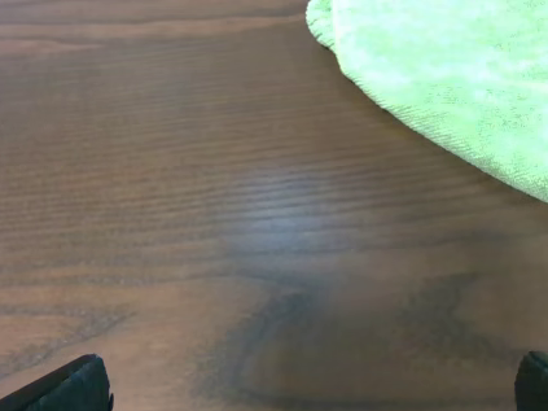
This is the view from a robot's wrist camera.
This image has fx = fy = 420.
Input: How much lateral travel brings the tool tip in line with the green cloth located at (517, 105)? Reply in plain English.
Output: Maybe 10.9 centimetres right.
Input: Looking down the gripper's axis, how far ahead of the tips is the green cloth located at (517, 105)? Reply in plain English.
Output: About 15.5 centimetres, forward only.
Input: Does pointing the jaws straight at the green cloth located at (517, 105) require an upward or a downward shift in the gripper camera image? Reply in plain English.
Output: Up, in the image.
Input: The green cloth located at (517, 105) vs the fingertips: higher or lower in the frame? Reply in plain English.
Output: In the frame, the green cloth located at (517, 105) appears higher than the fingertips.
